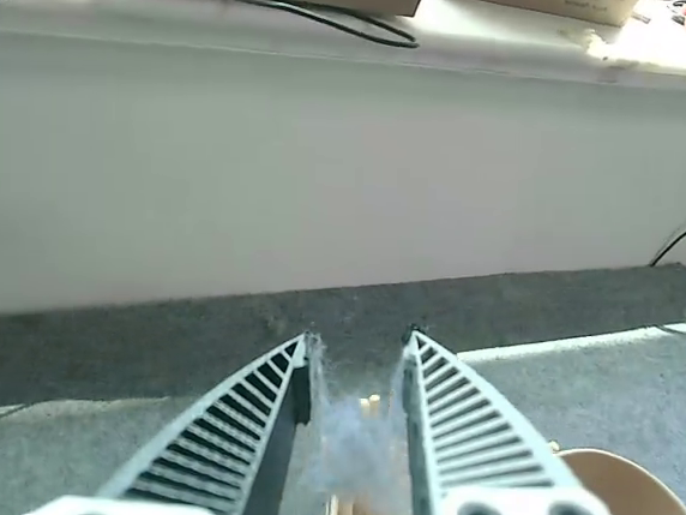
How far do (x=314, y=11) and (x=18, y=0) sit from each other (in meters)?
0.16

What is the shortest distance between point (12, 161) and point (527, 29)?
0.37m

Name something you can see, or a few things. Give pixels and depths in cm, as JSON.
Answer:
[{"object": "cup", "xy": [631, 491], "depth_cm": 22.5}]

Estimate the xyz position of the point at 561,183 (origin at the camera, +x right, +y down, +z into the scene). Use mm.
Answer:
(211, -72, 525)

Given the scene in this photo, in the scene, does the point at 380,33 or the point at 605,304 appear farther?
the point at 605,304

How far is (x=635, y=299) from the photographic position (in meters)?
0.60

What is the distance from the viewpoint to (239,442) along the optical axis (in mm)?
95

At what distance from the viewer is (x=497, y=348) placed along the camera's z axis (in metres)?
0.52

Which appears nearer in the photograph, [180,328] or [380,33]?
[380,33]

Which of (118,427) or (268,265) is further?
(268,265)

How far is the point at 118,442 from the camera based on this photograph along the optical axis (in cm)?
38.6

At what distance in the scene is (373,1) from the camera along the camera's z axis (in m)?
0.34

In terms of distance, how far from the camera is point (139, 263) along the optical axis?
451mm

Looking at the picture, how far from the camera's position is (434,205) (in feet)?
1.64

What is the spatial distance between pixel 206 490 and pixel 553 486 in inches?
2.05

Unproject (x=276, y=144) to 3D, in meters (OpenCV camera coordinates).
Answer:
(-0.050, -0.085, 0.409)

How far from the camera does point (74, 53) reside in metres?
0.32

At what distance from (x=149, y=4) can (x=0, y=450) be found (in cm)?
30.8
